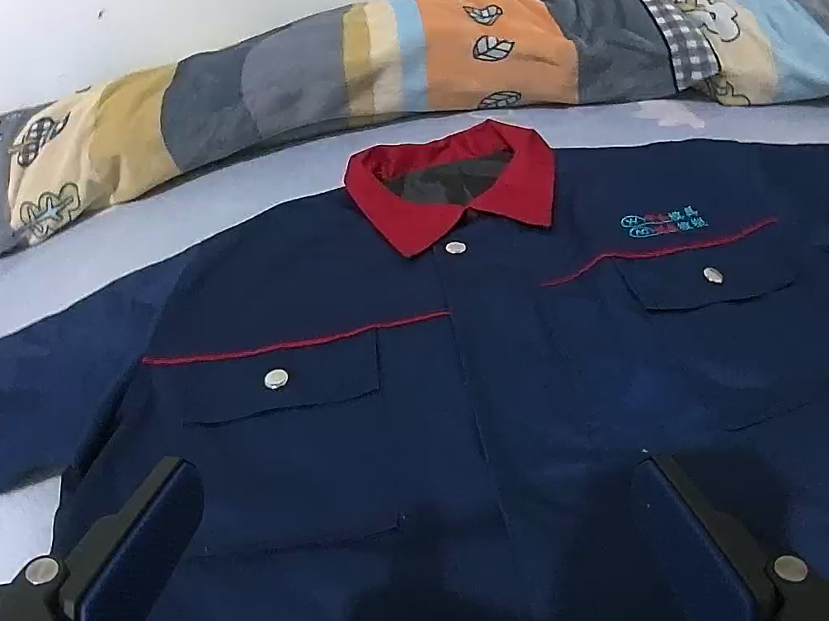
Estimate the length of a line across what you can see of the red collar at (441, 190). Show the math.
Physical size: about 15.9 cm
Endpoints: (358, 209), (555, 165)
Size in the image = sqrt((555 - 358)^2 + (209 - 165)^2) = 202 px
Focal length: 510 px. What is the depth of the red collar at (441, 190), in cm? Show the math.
Distance from the camera = focal length * physical size / size in the image = 510 * 15.9 / 202 = 40.1 cm
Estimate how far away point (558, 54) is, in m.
0.476
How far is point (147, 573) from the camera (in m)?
0.075
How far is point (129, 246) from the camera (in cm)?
45.0
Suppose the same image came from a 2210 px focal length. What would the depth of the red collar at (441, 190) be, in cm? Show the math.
Distance from the camera = focal length * physical size / size in the image = 2210 * 15.9 / 202 = 174.0 cm
